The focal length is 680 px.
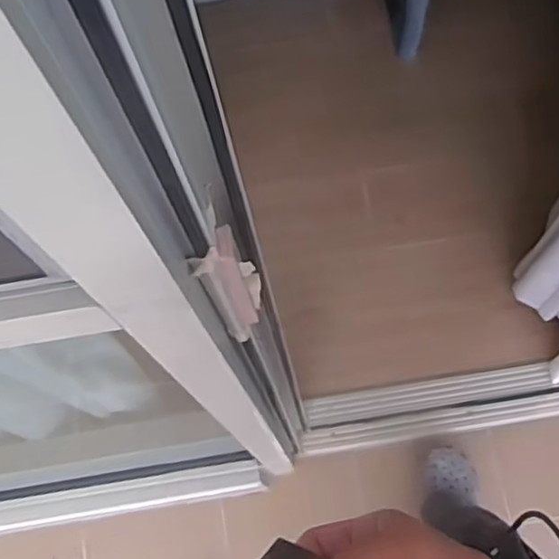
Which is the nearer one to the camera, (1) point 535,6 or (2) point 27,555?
(2) point 27,555

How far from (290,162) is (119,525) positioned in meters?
0.849

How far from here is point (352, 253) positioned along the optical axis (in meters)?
1.509

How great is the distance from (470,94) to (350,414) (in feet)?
2.448

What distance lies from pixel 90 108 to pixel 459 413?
4.218ft

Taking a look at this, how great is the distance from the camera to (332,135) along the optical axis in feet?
4.935

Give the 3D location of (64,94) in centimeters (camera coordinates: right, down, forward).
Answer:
(-7.4, -6.3, 24.7)

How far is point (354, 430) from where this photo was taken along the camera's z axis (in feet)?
4.724

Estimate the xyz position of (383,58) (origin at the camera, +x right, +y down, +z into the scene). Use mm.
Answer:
(256, -526, 1672)

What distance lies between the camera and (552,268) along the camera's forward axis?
1281mm

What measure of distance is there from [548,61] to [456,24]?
273mm

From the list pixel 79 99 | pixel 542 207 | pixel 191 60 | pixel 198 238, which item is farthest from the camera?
pixel 542 207

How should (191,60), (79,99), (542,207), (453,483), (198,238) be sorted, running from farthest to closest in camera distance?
(542,207)
(453,483)
(198,238)
(191,60)
(79,99)

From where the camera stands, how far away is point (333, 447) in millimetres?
1411

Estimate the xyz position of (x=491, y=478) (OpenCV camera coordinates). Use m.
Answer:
(0.429, 0.402, 1.312)

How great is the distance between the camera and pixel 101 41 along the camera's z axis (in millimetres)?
261

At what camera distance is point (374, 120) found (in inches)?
59.36

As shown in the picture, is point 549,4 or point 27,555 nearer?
point 27,555

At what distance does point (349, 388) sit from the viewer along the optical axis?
4.867 feet

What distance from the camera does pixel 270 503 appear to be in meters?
1.346

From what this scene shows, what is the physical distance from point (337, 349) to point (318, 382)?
0.084m

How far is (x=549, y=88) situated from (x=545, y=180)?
20.3cm

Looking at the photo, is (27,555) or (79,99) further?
(27,555)
